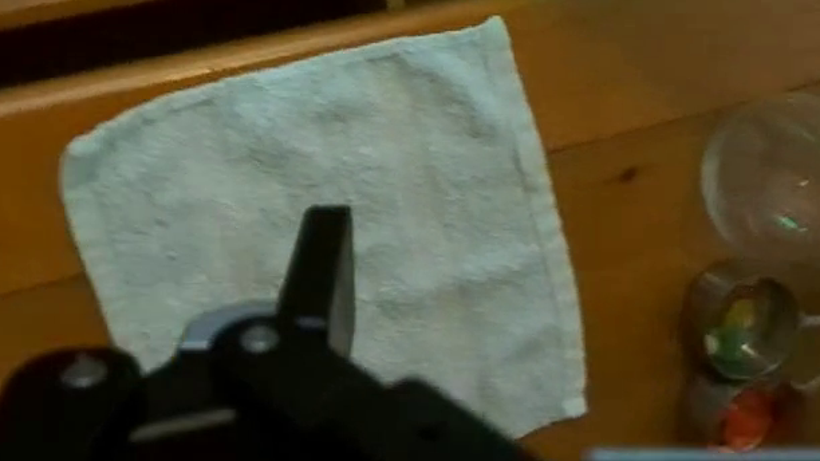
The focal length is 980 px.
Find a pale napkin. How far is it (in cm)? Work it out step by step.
Position in the image: (383, 127)
Opposite edges: (107, 321), (556, 212)
Apparent size = sqrt((556 - 107)^2 + (321 - 212)^2) = 462 px
Actual size ≈ 23.2 cm
Distance = focal length * actual size / apparent size = 980 * 23.2 / 462 = 49.2 cm
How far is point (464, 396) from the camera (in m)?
0.522
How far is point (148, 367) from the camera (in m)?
0.461
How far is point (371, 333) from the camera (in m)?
0.498
